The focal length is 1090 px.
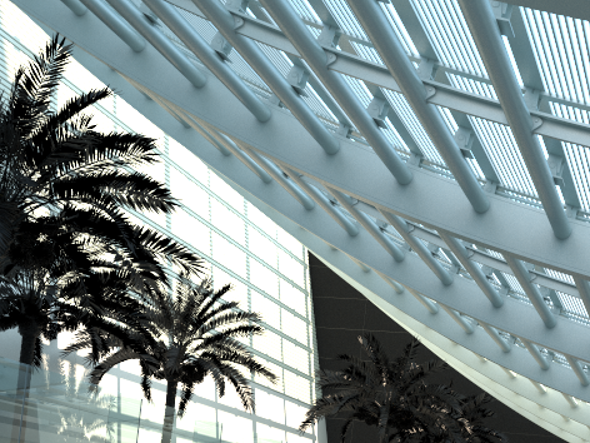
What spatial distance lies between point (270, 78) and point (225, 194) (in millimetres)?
28219

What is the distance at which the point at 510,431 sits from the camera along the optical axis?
137 ft

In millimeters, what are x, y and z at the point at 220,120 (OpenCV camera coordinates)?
(-848, -1122, 13678)

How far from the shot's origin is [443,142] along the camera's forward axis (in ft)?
34.0

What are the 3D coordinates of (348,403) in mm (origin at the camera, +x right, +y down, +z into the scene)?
(1464, 5110, 31270)

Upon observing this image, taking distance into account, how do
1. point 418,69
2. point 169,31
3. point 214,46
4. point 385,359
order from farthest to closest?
point 385,359
point 169,31
point 214,46
point 418,69

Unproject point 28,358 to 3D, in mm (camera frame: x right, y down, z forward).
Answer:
(-5006, 2579, 21154)

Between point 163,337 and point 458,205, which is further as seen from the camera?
point 163,337

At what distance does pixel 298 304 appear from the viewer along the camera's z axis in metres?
44.3

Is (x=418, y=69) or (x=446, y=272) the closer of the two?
(x=418, y=69)

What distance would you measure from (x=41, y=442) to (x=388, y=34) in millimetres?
7755

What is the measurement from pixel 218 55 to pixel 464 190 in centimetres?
289

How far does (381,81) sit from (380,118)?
1716mm

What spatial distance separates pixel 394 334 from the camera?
4463 centimetres

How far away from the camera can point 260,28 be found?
10.3 m

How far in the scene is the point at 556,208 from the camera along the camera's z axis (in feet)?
35.8

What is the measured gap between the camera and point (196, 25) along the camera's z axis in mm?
12680

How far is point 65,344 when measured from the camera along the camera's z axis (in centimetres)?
2710

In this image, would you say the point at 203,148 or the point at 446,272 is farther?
the point at 203,148

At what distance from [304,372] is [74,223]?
1156 inches

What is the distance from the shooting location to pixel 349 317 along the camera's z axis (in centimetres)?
4554

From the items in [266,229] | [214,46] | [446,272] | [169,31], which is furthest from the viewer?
[266,229]

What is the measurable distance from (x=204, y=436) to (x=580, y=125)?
10752 mm
